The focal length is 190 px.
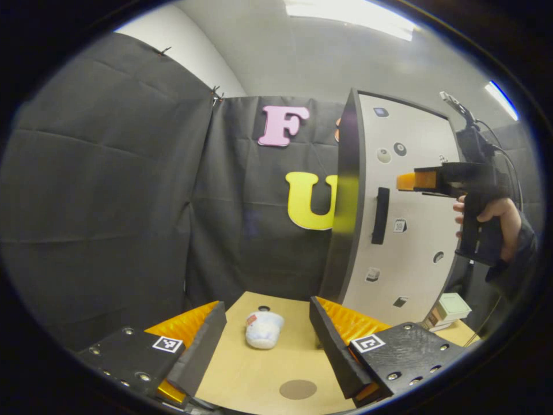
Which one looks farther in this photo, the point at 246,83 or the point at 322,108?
the point at 246,83

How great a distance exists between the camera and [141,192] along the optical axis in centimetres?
66.9

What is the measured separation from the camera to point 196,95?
0.94 m

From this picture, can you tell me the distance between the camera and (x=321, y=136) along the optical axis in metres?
1.00

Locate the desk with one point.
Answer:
[246,380]

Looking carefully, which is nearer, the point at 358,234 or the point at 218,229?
the point at 358,234

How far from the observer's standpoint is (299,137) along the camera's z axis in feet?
3.32

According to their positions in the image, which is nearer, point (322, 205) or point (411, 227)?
point (411, 227)

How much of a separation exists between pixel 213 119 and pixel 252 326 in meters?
1.31

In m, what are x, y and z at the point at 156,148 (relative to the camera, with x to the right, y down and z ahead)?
(-0.587, -0.333, 0.724)

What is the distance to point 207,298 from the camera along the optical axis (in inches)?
37.26

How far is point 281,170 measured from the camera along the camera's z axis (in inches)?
38.54

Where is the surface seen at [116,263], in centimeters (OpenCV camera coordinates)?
(-67.4, 26.8, 51.8)

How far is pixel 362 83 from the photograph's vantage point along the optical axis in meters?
1.89

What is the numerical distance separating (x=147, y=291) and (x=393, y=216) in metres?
1.04

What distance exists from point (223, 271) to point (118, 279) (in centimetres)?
57.7

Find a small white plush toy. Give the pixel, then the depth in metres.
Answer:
(264,329), 0.486 metres

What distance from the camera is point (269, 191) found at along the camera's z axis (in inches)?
37.93

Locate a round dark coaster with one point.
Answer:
[298,389]

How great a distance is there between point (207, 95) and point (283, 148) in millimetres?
763

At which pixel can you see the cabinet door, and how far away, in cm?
[398,213], 39.0 cm
